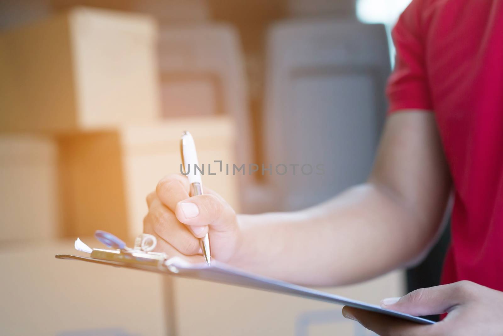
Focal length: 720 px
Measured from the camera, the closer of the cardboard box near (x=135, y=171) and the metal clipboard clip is the metal clipboard clip.
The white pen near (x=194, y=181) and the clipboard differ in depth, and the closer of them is the clipboard.
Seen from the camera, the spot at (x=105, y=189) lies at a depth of 1659 millimeters.
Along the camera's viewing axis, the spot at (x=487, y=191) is 839 millimeters out.
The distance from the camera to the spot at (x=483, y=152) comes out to 837 millimeters.
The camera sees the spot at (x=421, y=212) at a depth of 962 millimeters.
